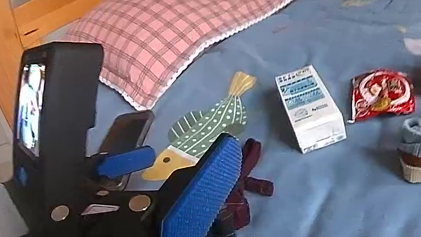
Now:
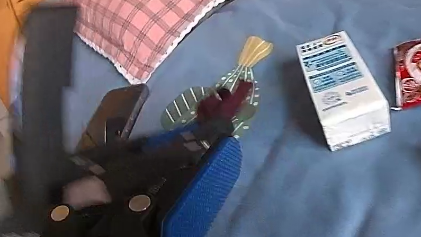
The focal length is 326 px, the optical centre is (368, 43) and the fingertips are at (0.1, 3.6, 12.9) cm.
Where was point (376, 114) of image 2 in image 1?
[334, 123]
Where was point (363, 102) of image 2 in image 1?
[324, 114]
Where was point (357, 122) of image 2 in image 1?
[320, 130]
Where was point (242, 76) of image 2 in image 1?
[232, 103]
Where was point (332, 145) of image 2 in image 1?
[303, 148]
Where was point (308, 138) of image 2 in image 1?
[285, 145]
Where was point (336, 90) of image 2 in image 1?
[304, 107]
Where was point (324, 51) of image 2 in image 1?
[296, 81]
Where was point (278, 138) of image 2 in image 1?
[262, 147]
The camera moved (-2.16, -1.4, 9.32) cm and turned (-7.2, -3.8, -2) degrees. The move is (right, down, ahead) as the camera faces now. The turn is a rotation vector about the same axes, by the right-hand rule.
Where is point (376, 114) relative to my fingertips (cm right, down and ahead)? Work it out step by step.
Same point in image 1: (334, 123)
Lens distortion: small
Corrected for the turn = (334, 123) rotated by (7.2, 3.8, 2) degrees = (354, 80)
Parallax in y = 80 - 114 = -34 px
Pixels from centre = 80 - 43 = 37 px
Depth = (focal length * move down - pixels from centre * move ahead) / parallax = (326 * (-1.4) - 37 * 9.32) / (-34) = (-456.4 - 344.84) / (-34) = -801.24 / (-34) = 23.6 cm
Right of the camera = (x - centre x) * depth / focal length = (376 - 368) * 23.6 / 326 = 0.6 cm
Down from the camera = (y - centre y) * depth / focal length = (114 - 43) * 23.6 / 326 = 5.1 cm
Offset = (right, down, depth) - fingertips = (0.6, 5.1, 23.6) - (0.1, 3.6, 12.9) = (0.5, 1.5, 10.7) cm
Between the fingers? no
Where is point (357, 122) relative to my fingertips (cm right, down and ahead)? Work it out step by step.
Same point in image 1: (320, 130)
Lens distortion: small
Corrected for the turn = (320, 130) rotated by (7.2, 3.8, 2) degrees = (341, 86)
Parallax in y = 86 - 122 = -36 px
Pixels from centre = 86 - 43 = 43 px
Depth = (focal length * move down - pixels from centre * move ahead) / parallax = (326 * (-1.4) - 43 * 9.32) / (-36) = (-456.4 - 400.76) / (-36) = -857.16 / (-36) = 23.8 cm
Right of the camera = (x - centre x) * depth / focal length = (357 - 368) * 23.8 / 326 = -0.8 cm
Down from the camera = (y - centre y) * depth / focal length = (122 - 43) * 23.8 / 326 = 5.8 cm
Offset = (right, down, depth) - fingertips = (-0.8, 5.8, 23.8) - (0.1, 3.6, 12.9) = (-0.9, 2.2, 10.9) cm
Between the fingers? no
